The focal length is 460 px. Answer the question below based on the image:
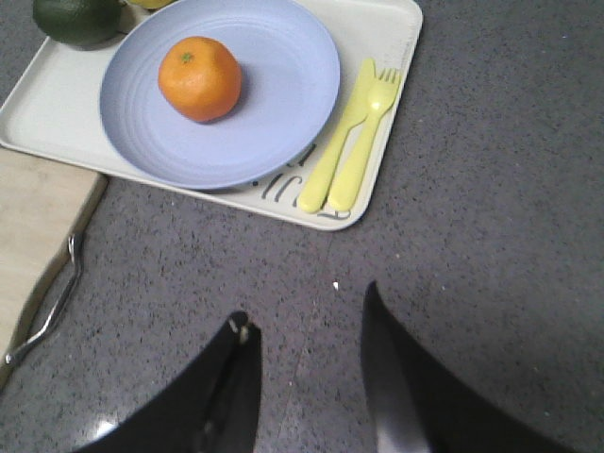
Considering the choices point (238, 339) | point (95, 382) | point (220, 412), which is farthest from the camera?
point (95, 382)

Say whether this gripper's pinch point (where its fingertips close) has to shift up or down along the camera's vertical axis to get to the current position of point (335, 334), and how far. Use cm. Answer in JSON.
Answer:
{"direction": "down", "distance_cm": 6.0}

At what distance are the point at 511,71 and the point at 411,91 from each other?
9.2 centimetres

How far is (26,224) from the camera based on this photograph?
0.41 m

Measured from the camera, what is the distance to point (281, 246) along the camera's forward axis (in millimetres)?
390

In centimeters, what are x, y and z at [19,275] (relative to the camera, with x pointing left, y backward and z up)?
(23.1, -38.8, -4.9)

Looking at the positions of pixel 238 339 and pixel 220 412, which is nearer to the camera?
pixel 220 412

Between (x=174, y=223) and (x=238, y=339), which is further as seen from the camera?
(x=174, y=223)

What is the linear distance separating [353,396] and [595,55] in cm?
37.5

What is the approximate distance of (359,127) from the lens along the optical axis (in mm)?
421

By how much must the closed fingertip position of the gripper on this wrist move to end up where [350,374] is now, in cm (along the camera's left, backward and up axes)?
(-3.5, -22.9, -8.6)

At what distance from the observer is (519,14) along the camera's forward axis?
0.46 metres

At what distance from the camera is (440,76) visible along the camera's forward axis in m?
0.44

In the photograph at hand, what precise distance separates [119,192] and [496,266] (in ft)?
1.08

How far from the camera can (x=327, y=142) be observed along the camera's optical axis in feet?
1.37

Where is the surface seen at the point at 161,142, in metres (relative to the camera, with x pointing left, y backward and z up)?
(0.129, -0.437, 0.068)

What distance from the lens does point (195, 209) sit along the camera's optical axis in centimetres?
41.1

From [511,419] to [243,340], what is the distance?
5.0 cm

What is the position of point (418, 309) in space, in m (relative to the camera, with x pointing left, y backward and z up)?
(-0.092, -0.359, -0.072)

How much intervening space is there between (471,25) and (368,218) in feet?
0.75

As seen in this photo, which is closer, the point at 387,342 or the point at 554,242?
the point at 387,342

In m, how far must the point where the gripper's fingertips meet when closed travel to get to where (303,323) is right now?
0.25

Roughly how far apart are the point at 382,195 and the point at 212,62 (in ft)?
0.59

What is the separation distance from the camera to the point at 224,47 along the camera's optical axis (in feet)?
1.32

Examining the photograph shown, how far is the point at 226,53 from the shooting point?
40.2 centimetres

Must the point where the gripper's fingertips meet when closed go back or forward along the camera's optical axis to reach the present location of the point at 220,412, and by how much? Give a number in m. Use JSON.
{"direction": "back", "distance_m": 0.043}

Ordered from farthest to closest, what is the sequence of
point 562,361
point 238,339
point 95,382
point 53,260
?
point 53,260 → point 95,382 → point 562,361 → point 238,339
